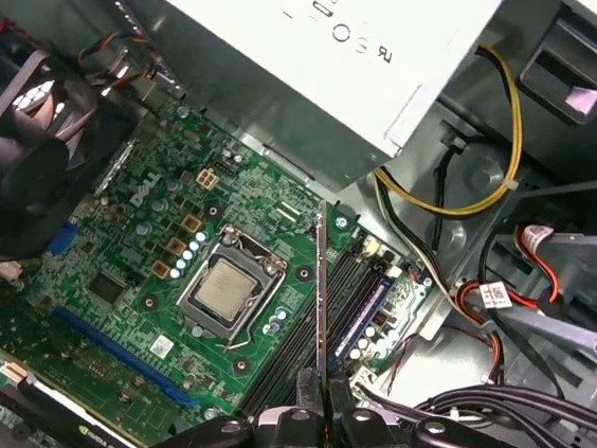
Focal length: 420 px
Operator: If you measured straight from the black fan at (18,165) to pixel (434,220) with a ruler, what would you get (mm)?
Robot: My estimate is 253 mm.
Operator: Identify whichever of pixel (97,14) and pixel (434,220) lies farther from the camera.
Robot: It would be pixel (434,220).
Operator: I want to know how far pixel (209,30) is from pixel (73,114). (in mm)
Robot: Around 84 mm, point to point.
